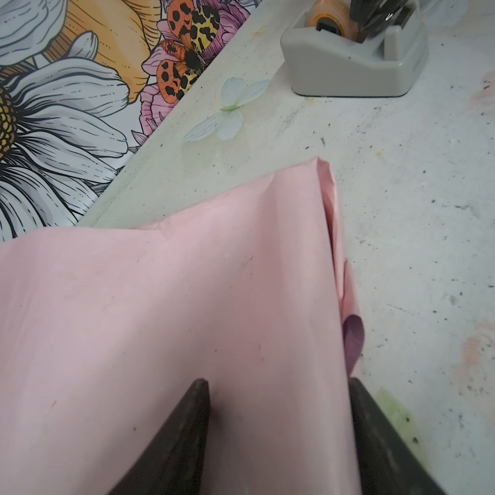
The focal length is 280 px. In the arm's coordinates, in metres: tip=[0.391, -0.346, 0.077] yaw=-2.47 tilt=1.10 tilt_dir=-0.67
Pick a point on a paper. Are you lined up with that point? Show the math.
Paper: pixel (79, 311)
Where the gripper would land, going straight down: (275, 399)
Gap right in the picture ≈ -0.086 m
Gap up in the picture ≈ 0.034 m
Picture right, in the arm's axes = (cos(yaw), sin(yaw)) = (cos(-2.47), sin(-2.47)) = (-0.783, -0.622)
Picture up, in the arm's axes = (-sin(yaw), cos(yaw)) = (0.622, -0.783)
Move = gap right × picture right + gap up × picture up = -0.086 × (-0.783, -0.622) + 0.034 × (0.622, -0.783) = (0.088, 0.027) m
Goal = tip + move = (0.391, -0.346) + (0.088, 0.027) = (0.479, -0.319) m
Distance to move = √(0.088² + 0.027²) = 0.092 m
Lined up (within 0.02 m)? 0.092 ≥ 0.02, so no
